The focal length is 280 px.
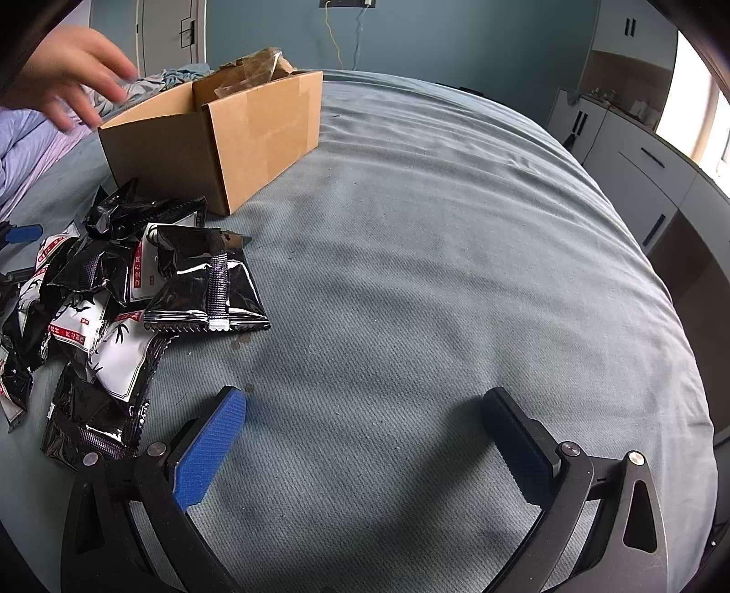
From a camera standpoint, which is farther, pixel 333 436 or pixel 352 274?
pixel 352 274

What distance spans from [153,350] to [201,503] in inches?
2.83

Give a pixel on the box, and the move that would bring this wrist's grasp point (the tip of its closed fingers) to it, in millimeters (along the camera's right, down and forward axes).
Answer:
(219, 132), offset (-80, -137, -1)

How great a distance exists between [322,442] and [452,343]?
0.263 ft

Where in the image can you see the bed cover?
(434, 228)

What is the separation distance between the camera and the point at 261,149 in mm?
171

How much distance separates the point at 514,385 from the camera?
12.8 cm

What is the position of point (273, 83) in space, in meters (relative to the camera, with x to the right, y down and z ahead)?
(-0.056, -0.150, 0.142)

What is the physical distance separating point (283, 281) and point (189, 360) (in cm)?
6.5

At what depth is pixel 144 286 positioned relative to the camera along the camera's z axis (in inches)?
4.59

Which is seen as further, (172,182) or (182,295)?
(172,182)

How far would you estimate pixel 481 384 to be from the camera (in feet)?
0.417

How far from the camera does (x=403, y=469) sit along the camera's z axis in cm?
10.1

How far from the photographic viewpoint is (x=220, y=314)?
0.116 m

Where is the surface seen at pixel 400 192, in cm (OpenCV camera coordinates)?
(3.4, -8.9, 20.8)

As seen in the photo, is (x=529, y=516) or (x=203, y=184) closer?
(x=529, y=516)

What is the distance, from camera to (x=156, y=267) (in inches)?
4.76

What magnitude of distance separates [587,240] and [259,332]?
30.3 centimetres

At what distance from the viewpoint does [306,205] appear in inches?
7.44
